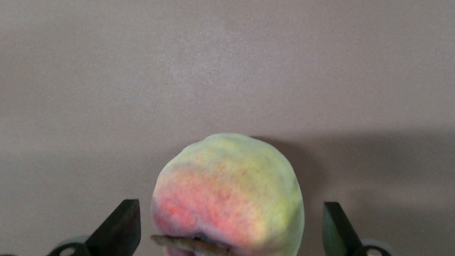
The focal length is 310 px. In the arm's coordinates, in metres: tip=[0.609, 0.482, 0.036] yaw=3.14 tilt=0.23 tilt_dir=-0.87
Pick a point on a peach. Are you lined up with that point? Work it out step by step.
Peach: pixel (228, 210)
Where the gripper would land: (233, 208)
Offset right in the image ~ 0.004 m
Offset up in the image ~ 0.008 m
Image right, in the arm's axes = (cos(yaw), sin(yaw)) = (cos(3.14), sin(3.14)) = (-1.000, 0.002)
Image up, in the arm's axes = (-sin(yaw), cos(yaw)) = (-0.002, -1.000)
Move = offset right * image right + offset up * image up = 0.004 * (-1.000, 0.002) + 0.008 * (-0.002, -1.000) = (-0.004, -0.008) m
New position = tip + move = (0.609, 0.482) + (-0.004, -0.008) = (0.605, 0.474) m
Length of the move = sqrt((-0.004)**2 + (-0.008)**2) = 0.009 m
Lined up (within 0.02 m)? 0.009 < 0.02, so yes
